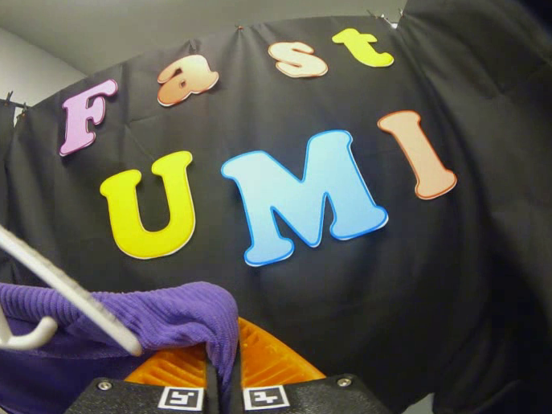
- Let me check the distance from the surface at (67, 174) to the surface at (186, 163).
- 46.0 cm
- checking depth order, the surface at (186, 163) or the surface at (285, 33) nearer the camera?
- the surface at (186, 163)
- Which lies at a shorter distance from the camera: the surface at (213, 22) or the surface at (424, 96)?
- the surface at (424, 96)
- Checking: how far is the surface at (67, 174) from my camera right now?
- 66.7 cm
- How far does the surface at (263, 146) lie from the point of view of this shot?
- 66.3 cm
- Distance of the surface at (409, 237) from the lens?
- 58.4 cm
